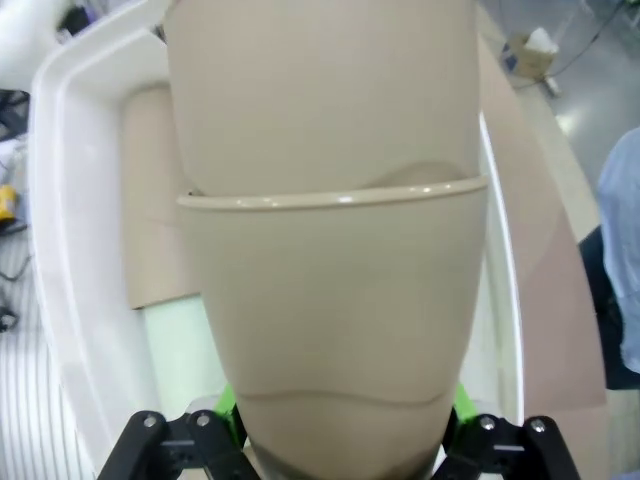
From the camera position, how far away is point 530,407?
0.343 meters

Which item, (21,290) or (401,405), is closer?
(401,405)

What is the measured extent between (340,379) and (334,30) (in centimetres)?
6.6

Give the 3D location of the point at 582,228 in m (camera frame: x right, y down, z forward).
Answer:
(1.249, -0.105, 1.393)

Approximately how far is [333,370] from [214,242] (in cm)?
3.5

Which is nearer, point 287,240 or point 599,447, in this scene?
point 287,240

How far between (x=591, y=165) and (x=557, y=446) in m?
2.097

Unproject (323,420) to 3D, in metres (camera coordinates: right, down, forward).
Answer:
(0.001, 0.040, 0.078)

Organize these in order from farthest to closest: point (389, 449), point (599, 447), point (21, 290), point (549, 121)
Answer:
1. point (549, 121)
2. point (21, 290)
3. point (599, 447)
4. point (389, 449)

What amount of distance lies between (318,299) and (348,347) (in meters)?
0.013

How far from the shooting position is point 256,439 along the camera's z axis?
92 millimetres

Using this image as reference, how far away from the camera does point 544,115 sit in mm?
1630

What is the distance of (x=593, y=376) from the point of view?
1.153 ft

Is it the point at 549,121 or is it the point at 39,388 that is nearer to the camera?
the point at 39,388

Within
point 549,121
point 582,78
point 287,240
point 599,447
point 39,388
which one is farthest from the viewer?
point 582,78

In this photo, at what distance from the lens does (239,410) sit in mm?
95

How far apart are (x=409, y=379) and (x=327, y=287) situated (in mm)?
31

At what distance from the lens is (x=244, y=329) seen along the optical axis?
0.073 meters

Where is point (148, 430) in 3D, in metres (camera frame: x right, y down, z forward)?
(-0.046, 0.048, 0.080)

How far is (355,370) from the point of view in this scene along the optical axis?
0.072 m

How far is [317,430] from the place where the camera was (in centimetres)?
8.0

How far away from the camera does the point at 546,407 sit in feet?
1.122

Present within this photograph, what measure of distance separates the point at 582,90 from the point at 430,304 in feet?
8.568
